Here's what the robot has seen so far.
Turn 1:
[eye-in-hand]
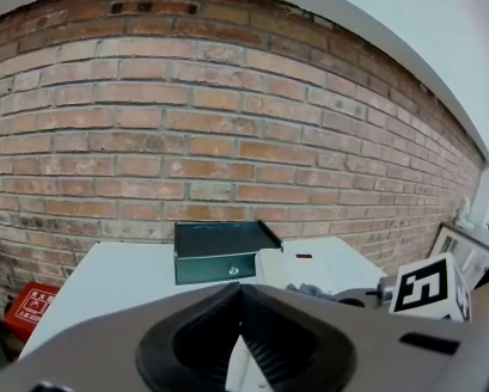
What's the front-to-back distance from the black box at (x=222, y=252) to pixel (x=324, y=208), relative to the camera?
21.2 centimeters
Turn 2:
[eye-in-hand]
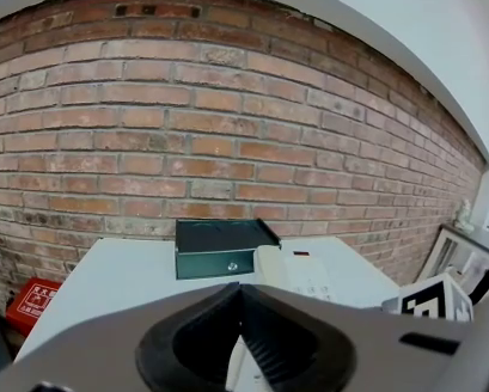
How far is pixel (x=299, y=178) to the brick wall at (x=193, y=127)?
33.8 centimeters
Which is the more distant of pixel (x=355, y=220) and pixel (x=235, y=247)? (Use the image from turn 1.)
pixel (x=355, y=220)
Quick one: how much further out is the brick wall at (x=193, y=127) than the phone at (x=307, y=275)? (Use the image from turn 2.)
8.5 centimeters
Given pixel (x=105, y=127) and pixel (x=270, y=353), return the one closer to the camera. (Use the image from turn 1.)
pixel (x=270, y=353)
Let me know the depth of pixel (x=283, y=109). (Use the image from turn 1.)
45.1 centimeters
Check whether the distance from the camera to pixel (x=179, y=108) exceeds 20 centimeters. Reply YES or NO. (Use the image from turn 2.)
YES
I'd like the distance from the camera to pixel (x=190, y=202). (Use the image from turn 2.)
48.1 centimeters
